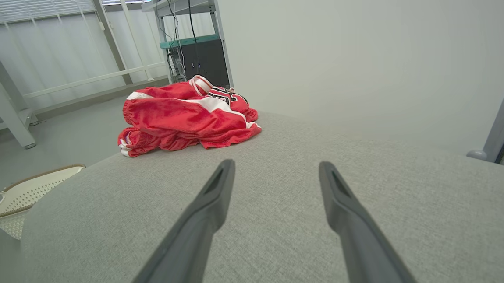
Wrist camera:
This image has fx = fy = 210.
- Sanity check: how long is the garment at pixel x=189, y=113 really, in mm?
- 222 millimetres.
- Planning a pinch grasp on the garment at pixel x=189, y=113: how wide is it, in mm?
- I'd say 121 millimetres.
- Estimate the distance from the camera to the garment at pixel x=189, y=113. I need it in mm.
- Around 367 millimetres.
